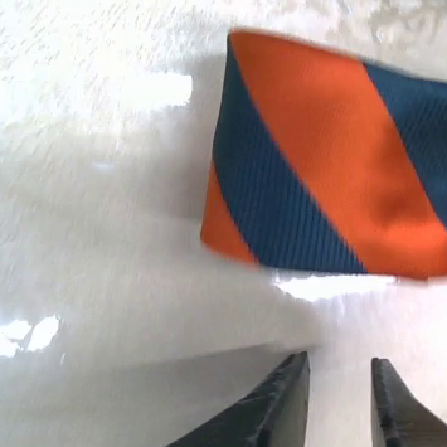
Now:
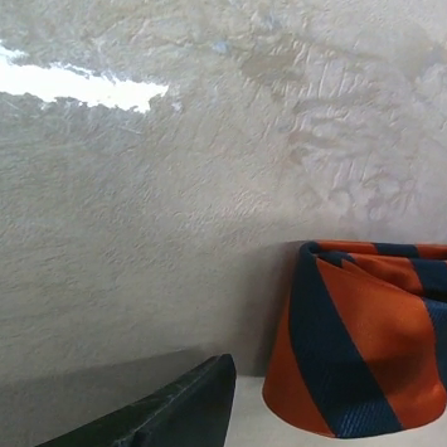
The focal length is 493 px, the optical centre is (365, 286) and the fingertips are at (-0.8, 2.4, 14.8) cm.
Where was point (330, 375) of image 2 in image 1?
[247, 182]
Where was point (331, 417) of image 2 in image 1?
[250, 235]
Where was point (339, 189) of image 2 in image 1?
out of view
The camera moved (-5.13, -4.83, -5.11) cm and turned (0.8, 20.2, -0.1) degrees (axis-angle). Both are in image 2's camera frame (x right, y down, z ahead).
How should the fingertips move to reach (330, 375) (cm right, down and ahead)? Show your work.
Same point in image 1: (247, 182)
Lens distortion: small
Without the rotation = (247, 182) rotated by (-0.8, -20.2, 0.1) degrees = (38, 172)
Parallax in x = 38 - 330 = -292 px
Pixels from centre = 38 - 365 = -327 px
Depth = (focal length * move right - pixels from centre * move ahead) / parallax = (493 * (-5.13) - (-327) * (-5.11)) / (-292) = (-2529.09 - 1670.97) / (-292) = -4200.06 / (-292) = 14.4 cm
Right of the camera = (x - centre x) * depth / focal length = (330 - 365) * 14.4 / 493 = -1.0 cm
Down from the camera = (y - centre y) * depth / focal length = (375 - 286) * 14.4 / 493 = 2.6 cm
From the fingertips = (right, down, depth) - fingertips = (-1.0, 2.6, 14.4) - (-0.8, 2.4, 14.8) = (-0.2, 0.2, -0.4) cm
Would closing now pinch that exact spot? yes
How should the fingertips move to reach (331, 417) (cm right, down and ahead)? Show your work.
Same point in image 1: (250, 235)
Lens distortion: small
Without the rotation = (250, 235) rotated by (-0.8, -20.2, 0.1) degrees = (41, 234)
Parallax in x = 41 - 331 = -290 px
Pixels from centre = 41 - 365 = -324 px
Depth = (focal length * move right - pixels from centre * move ahead) / parallax = (493 * (-5.13) - (-324) * (-5.11)) / (-290) = (-2529.09 - 1655.64) / (-290) = -4184.73 / (-290) = 14.4 cm
Right of the camera = (x - centre x) * depth / focal length = (331 - 365) * 14.4 / 493 = -1.0 cm
Down from the camera = (y - centre y) * depth / focal length = (417 - 286) * 14.4 / 493 = 3.8 cm
From the fingertips = (right, down, depth) - fingertips = (-1.0, 3.8, 14.4) - (-0.8, 2.4, 14.8) = (-0.2, 1.4, -0.4) cm
Would closing now pinch that exact spot? yes
